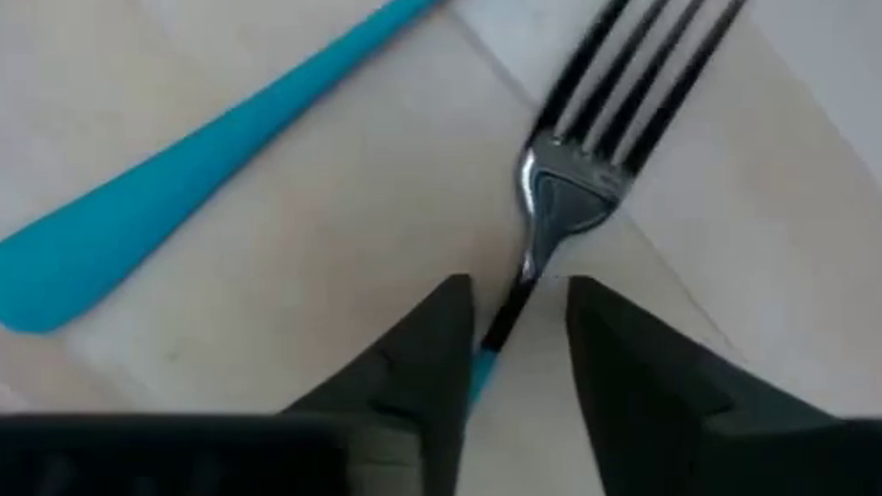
[request] Is the blue-handled fork near column 626, row 50 left or right of the gripper, and by how much?
[reply] right 1.8 cm
[request] How much approach distance remains between the fingertips and the blue-handled fork near column 626, row 50?
[reply] about 1.3 cm
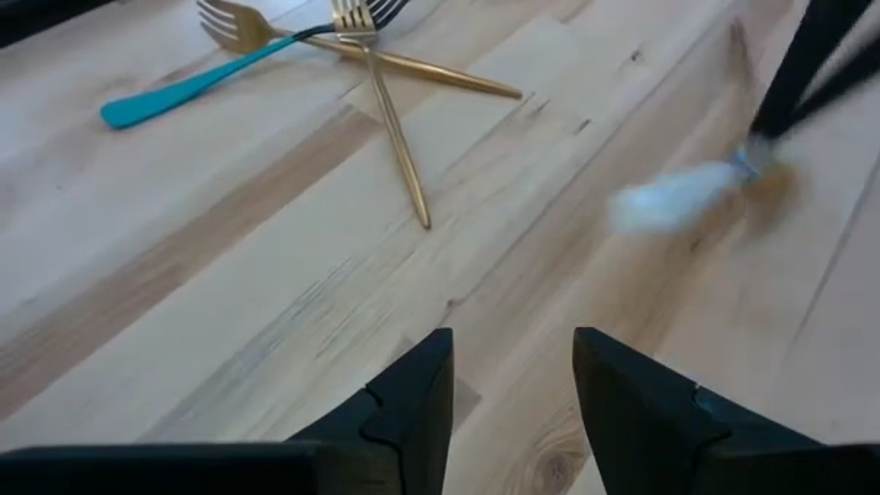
[request] Is the utensil near column 679, row 194 left or right of the gripper, and by how much?
[reply] right 9.5 cm
[request] How much approach distance remains between the fingertips and the utensil near column 679, row 194?
[reply] about 14.2 cm
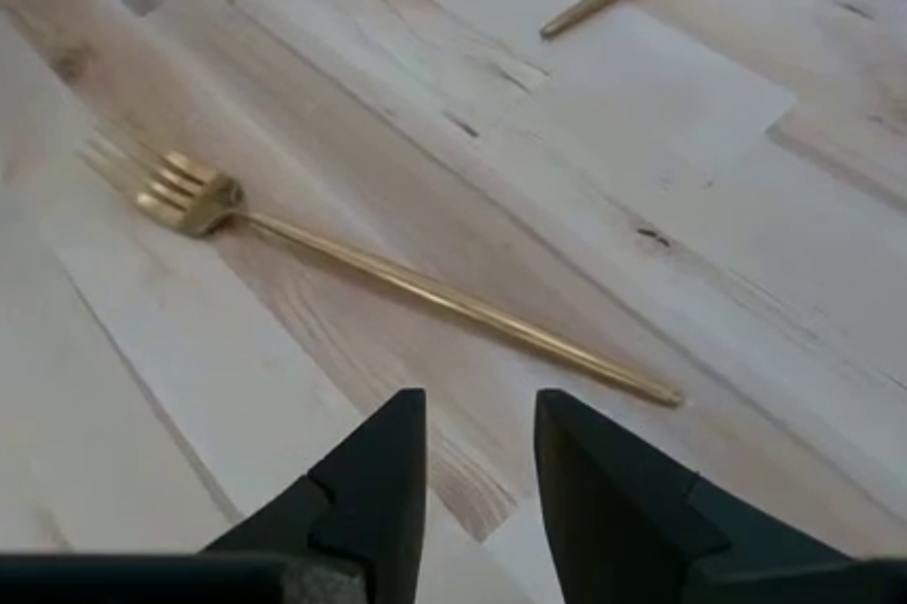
[request] Is the gold fork near column 390, row 276 left or right of the gripper, and by how much?
[reply] left 2.0 cm
[request] How much approach distance remains between the fingertips and the gold fork near column 390, row 276?
[reply] about 11.3 cm
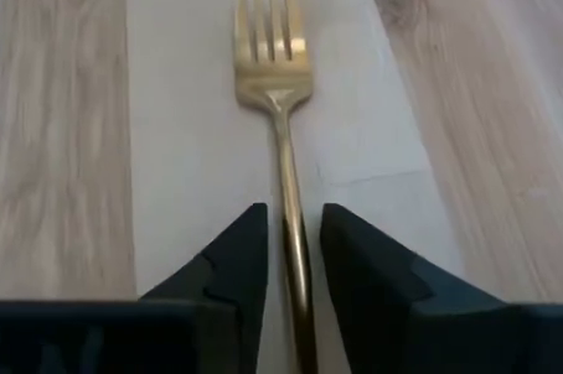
[request] Is the gold fork near column 277, row 52 left or right of the gripper, and by how much?
[reply] left 0.6 cm
[request] How much approach distance remains between the fingertips and the gold fork near column 277, row 52?
[reply] about 2.3 cm
